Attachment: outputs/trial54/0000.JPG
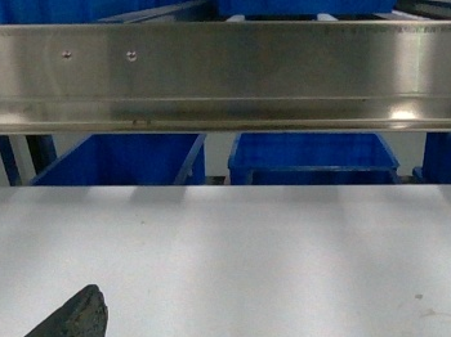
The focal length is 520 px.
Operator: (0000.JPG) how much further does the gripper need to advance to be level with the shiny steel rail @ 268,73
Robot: ~377 mm.
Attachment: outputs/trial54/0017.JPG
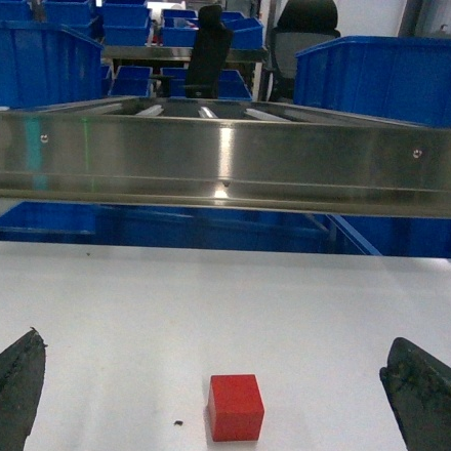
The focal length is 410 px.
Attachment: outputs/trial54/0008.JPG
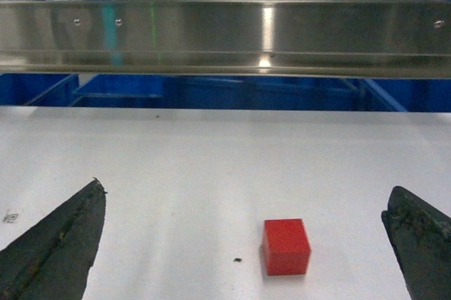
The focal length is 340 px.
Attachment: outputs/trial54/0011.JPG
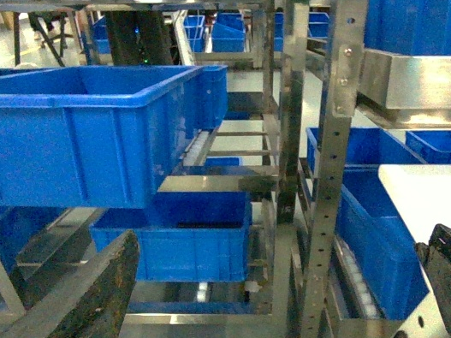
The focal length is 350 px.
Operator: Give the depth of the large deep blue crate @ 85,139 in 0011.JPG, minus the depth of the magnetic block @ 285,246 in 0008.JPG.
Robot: 186 mm.
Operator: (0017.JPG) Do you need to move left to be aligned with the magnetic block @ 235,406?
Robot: Nope.
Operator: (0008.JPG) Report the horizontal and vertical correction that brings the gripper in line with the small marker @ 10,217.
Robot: Left: 234 mm, down: 206 mm.
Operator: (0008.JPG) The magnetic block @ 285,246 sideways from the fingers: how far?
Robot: Right: 49 mm.
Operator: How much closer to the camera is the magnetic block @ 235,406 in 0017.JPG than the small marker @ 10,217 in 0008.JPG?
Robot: 69 mm.
